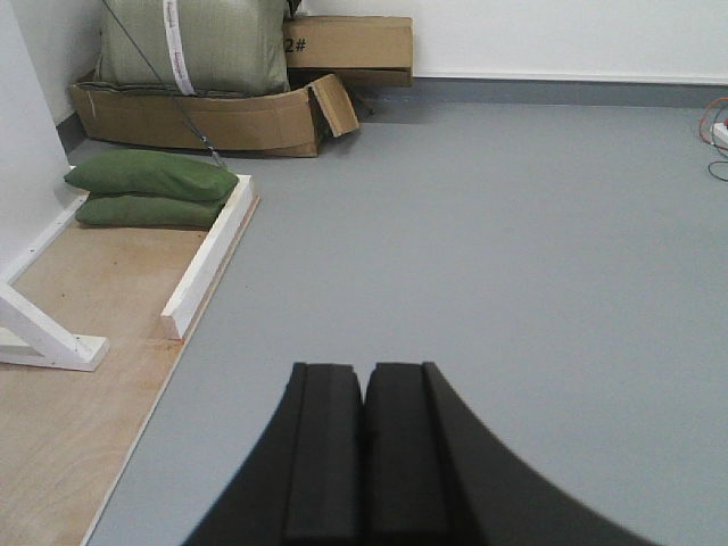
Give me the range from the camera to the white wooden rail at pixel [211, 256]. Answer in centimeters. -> Depth: 151.8 centimeters.
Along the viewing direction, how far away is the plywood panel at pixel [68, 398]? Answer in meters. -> Approximately 1.221 meters.
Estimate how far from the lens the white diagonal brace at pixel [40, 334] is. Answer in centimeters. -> The camera is 123.0 centimeters from the white diagonal brace at pixel [40, 334].
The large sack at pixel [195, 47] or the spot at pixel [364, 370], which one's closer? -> It looks like the spot at pixel [364, 370] is nearer.
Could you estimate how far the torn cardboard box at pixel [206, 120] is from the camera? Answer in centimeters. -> It's roughly 202.5 centimeters from the lens.
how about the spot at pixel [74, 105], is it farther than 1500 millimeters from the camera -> Yes.
